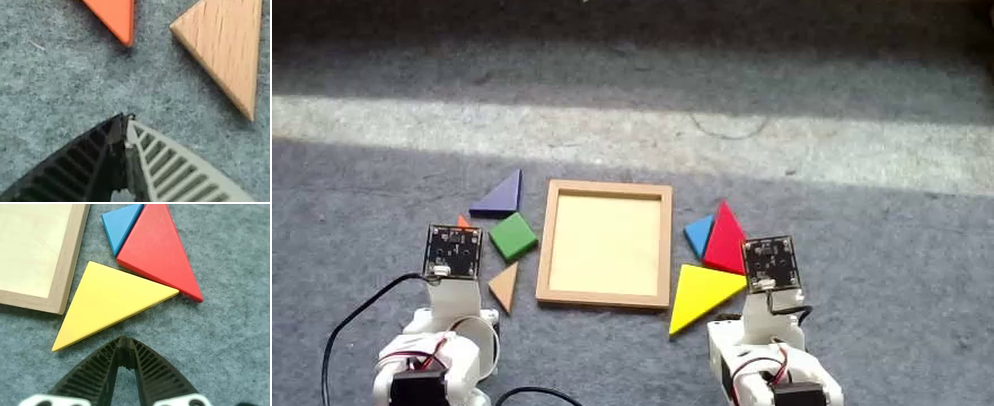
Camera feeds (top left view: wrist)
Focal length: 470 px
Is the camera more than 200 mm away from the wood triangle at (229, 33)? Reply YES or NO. NO
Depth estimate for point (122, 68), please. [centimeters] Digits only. 14.0
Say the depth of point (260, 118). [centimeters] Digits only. 13.6
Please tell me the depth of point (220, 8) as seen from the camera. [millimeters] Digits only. 128
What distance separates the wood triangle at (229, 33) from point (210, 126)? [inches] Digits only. 1.1
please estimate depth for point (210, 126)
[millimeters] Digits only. 137
